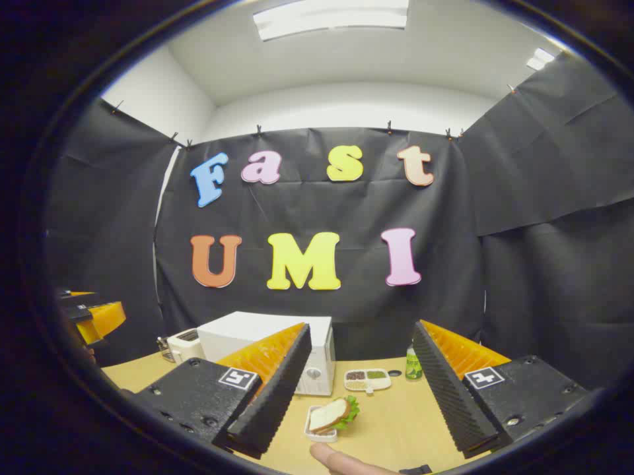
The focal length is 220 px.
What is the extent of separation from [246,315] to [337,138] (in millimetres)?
1128

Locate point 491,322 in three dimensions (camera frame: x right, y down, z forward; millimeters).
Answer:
(771, 452, 643)

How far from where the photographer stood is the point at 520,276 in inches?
20.17

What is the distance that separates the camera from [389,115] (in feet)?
4.65

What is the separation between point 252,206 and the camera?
3.523ft

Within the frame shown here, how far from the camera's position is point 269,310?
0.95 meters

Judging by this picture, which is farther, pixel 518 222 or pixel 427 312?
pixel 427 312

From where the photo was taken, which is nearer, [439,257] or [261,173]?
[439,257]

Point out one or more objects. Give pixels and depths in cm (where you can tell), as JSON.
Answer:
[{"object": "small white tray", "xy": [329, 437]}, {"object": "divided dish", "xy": [368, 379], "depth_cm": 56.4}]

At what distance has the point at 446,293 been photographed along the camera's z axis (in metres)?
0.82

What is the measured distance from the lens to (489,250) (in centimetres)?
72.0

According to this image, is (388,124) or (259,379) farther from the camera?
(388,124)

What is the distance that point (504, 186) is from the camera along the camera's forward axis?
607 millimetres

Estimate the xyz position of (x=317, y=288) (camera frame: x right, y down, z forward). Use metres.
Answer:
(0.000, 0.266, 0.949)

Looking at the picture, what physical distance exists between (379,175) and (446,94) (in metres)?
1.76

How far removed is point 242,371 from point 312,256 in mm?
919

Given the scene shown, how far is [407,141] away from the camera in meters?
1.05

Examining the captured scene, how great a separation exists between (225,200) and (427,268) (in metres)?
1.11
